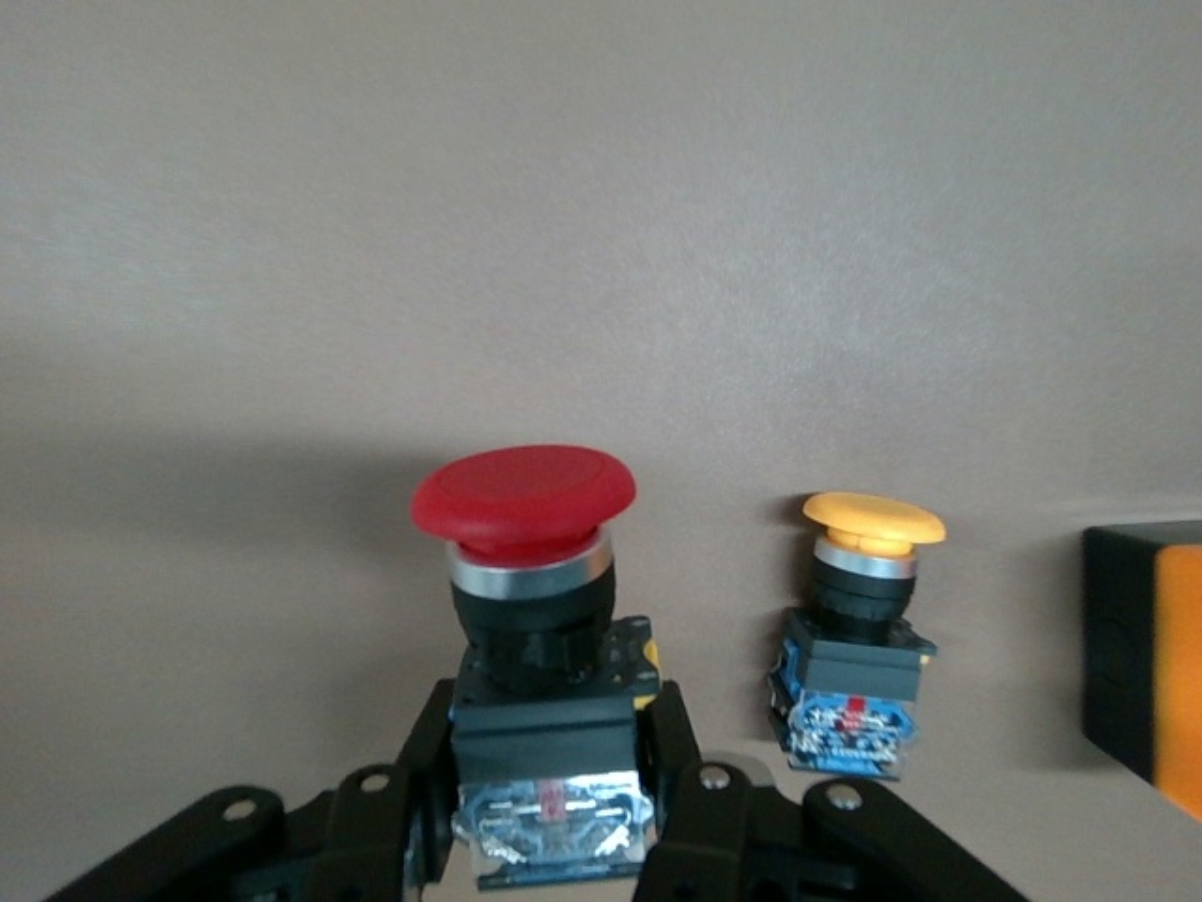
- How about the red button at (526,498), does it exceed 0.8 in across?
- Yes
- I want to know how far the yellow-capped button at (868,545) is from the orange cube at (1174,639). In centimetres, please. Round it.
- Roughly 8 cm
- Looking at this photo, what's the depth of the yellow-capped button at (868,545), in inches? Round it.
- Roughly 8 in
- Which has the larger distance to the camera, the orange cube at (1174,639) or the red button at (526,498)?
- The orange cube
